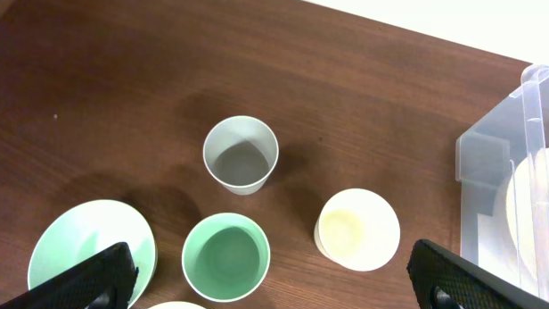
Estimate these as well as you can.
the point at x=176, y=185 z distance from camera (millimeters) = 364
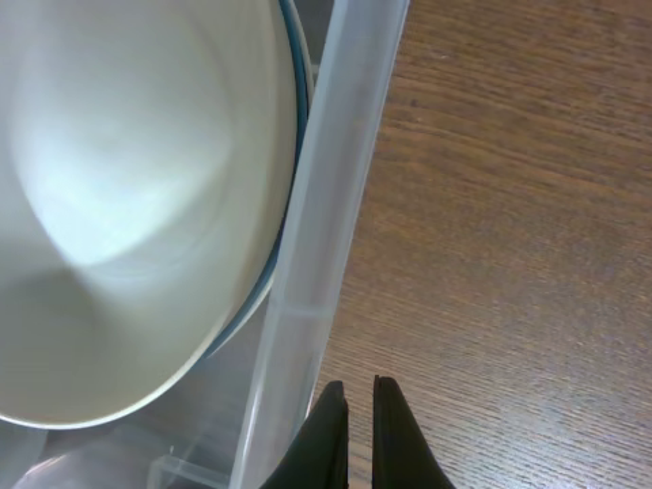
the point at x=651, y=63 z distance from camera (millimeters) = 172
